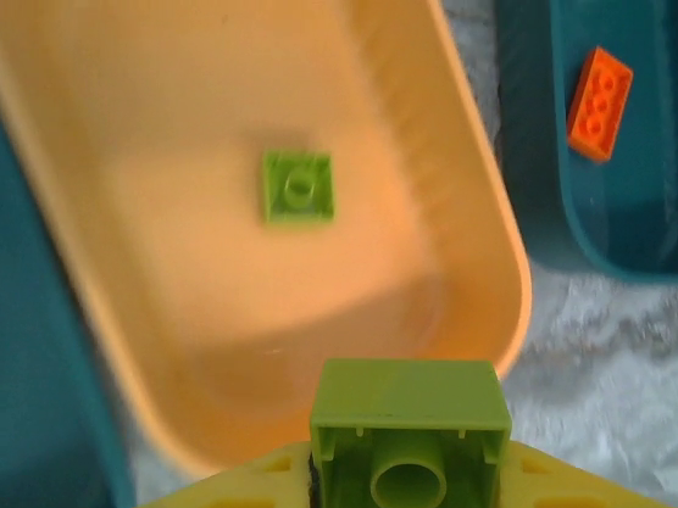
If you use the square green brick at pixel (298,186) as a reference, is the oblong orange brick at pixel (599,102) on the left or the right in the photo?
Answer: right
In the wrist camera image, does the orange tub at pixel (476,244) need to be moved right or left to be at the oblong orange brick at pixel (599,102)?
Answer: right
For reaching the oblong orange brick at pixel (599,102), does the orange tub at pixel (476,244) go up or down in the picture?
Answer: up
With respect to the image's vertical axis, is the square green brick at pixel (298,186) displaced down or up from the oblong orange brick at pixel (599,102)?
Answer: down
